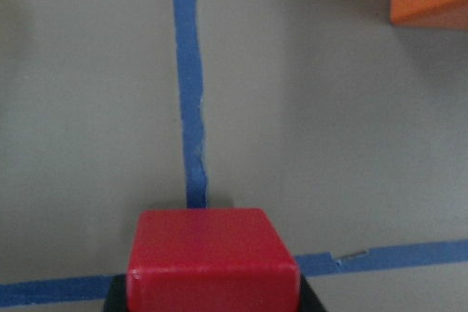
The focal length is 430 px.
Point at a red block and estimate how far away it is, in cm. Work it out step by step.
Location: (213, 276)
Edges: (127, 287), (299, 287)
Size in the image = 299 - 127 = 172 px
Actual size ≈ 5.1 cm
Depth = focal length × actual size / size in the image = 430 × 5.1 / 172 = 12.8 cm
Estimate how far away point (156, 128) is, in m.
0.175
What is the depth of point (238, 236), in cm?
14.5
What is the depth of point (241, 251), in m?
0.134
